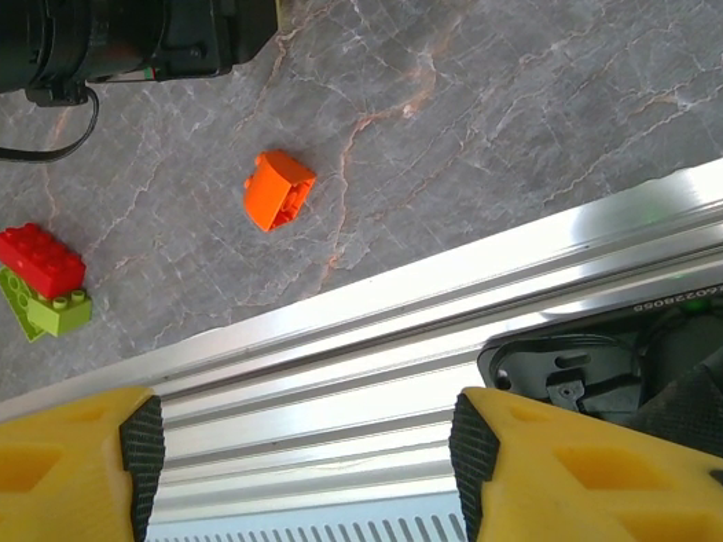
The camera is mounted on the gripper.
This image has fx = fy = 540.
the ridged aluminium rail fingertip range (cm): 21.5
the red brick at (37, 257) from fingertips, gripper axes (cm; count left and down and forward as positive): [+19.3, +12.9, +26.2]
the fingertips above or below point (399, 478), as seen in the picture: above
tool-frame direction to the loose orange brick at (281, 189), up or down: down
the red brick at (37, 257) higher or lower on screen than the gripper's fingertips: higher
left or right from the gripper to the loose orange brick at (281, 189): left
